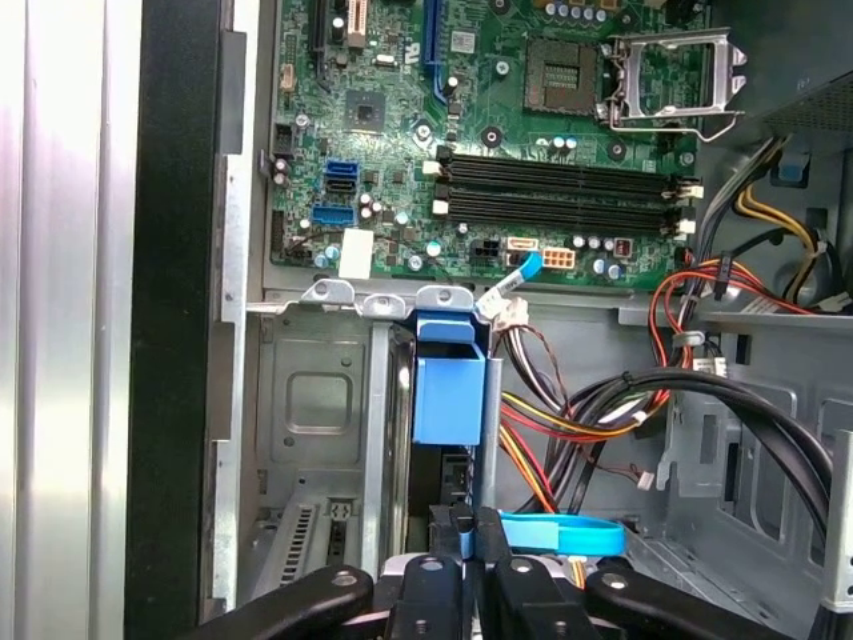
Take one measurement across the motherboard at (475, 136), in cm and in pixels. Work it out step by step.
Actual size ≈ 24.4 cm
Opposite edges: (274, 127), (696, 146)
Size in the image = √((696 − 274)² + (146 − 127)²) = 422 px
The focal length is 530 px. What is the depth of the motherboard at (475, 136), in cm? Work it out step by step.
Depth = focal length × actual size / size in the image = 530 × 24.4 / 422 = 30.6 cm
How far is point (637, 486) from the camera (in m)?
0.331
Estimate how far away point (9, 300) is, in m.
0.289
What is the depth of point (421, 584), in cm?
10.3
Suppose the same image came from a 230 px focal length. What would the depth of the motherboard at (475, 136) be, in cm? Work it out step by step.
Depth = focal length × actual size / size in the image = 230 × 24.4 / 422 = 13.3 cm
